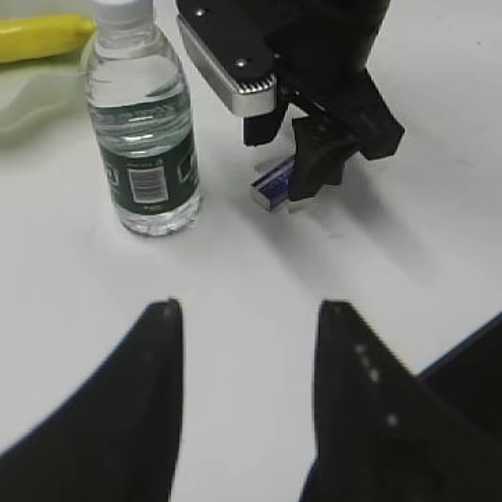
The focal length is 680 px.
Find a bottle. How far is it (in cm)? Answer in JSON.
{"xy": [138, 91], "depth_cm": 36.4}
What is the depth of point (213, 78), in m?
0.35
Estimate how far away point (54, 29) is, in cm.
55.0
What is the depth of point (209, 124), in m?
0.52
